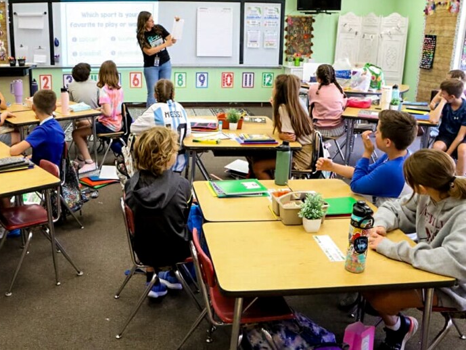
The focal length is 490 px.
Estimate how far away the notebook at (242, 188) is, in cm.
276.0
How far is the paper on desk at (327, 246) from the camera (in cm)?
207.2
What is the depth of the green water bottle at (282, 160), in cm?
282.4
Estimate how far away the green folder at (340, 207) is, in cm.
253.9
